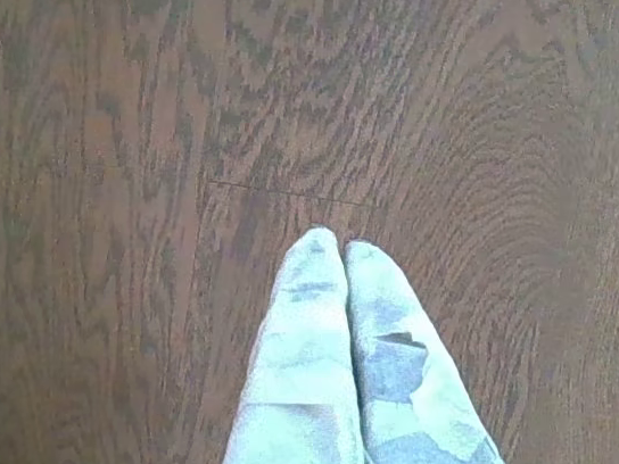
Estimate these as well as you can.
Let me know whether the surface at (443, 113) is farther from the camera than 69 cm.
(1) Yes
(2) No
(2) No

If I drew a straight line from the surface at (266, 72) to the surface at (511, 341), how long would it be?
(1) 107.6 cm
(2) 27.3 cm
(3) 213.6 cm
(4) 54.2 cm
(2) 27.3 cm

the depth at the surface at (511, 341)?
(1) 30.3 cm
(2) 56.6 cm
(2) 56.6 cm

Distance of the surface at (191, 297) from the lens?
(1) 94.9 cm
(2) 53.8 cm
(2) 53.8 cm

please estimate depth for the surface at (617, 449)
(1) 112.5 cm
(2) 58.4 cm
(2) 58.4 cm

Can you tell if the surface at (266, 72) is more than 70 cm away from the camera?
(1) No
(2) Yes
(1) No

